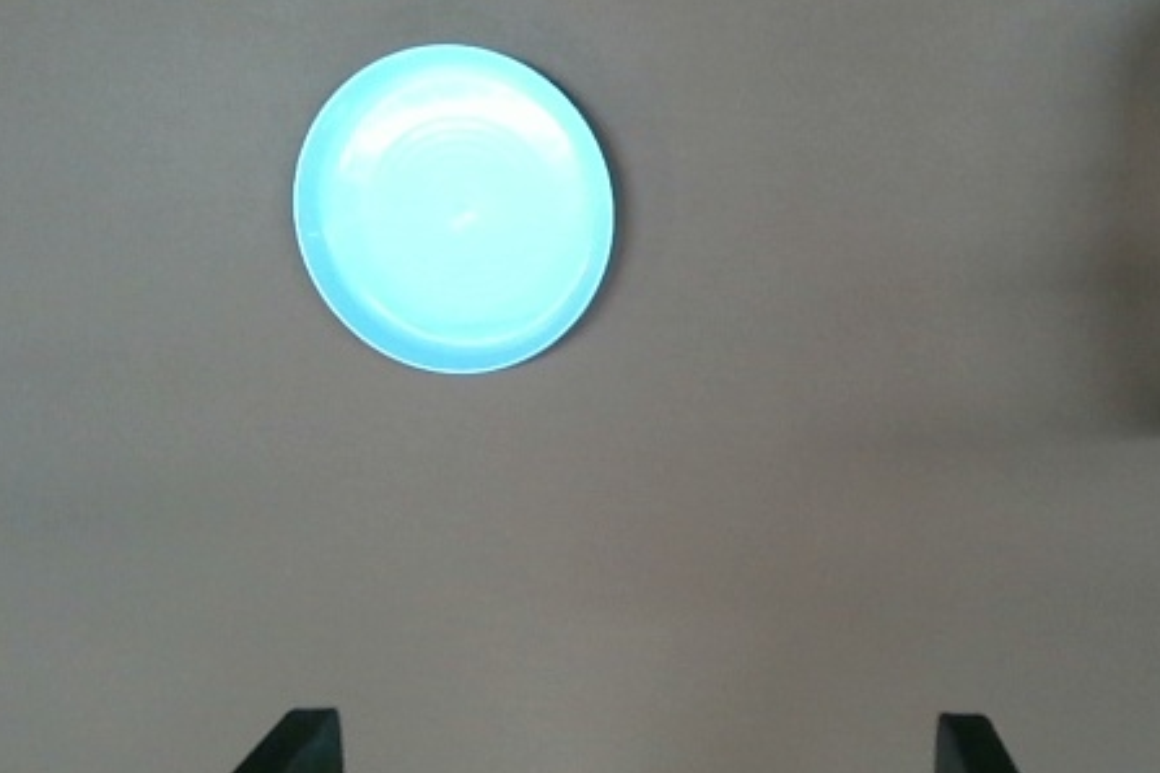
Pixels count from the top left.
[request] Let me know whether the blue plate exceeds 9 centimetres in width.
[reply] yes
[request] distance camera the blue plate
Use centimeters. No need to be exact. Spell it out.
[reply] fifty-eight centimetres
